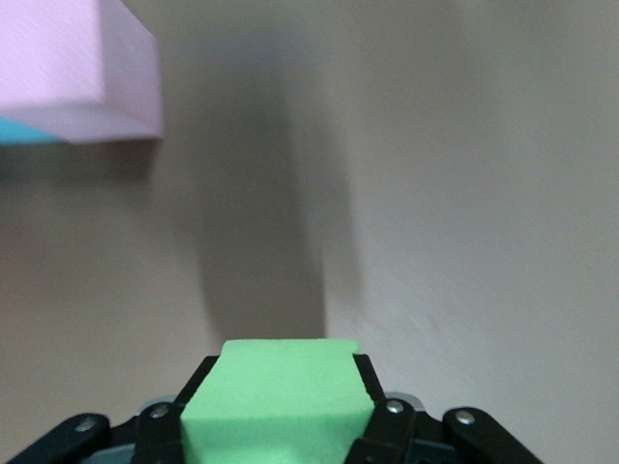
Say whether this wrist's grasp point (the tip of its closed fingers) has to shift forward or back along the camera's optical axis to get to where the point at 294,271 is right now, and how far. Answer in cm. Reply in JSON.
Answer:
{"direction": "forward", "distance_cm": 6.3}

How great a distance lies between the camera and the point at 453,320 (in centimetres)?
22.5

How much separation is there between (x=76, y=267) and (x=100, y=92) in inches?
4.68

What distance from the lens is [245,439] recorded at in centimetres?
10.5

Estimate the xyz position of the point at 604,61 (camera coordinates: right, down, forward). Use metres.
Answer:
(0.174, -0.102, 0.220)

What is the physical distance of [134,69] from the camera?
7.68 inches

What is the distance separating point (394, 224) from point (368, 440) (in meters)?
0.149

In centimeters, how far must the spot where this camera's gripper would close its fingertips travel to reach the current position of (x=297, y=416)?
5.8

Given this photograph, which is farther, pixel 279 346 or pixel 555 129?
pixel 555 129

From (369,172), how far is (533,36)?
127mm

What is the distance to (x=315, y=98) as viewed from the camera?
0.741ft

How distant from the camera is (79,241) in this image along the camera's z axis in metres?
0.231

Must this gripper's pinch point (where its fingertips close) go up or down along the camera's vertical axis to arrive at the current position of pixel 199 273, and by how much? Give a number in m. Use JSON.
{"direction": "up", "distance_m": 0.036}

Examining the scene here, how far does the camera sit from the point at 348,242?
0.226 m

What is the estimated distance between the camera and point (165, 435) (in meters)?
0.096

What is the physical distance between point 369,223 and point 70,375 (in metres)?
0.209

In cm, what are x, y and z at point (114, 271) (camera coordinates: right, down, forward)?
(-12.2, 2.3, 23.0)

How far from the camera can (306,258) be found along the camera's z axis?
0.227 m

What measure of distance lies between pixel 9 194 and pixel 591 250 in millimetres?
358

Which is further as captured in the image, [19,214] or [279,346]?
[19,214]

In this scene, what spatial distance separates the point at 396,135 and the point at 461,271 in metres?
0.090

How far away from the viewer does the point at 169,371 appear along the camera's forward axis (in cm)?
23.0

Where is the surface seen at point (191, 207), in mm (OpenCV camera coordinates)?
(-73, -16, 228)

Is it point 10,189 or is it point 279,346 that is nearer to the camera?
point 279,346

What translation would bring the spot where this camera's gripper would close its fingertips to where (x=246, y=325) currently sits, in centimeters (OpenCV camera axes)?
(-2.9, -0.4, 6.4)
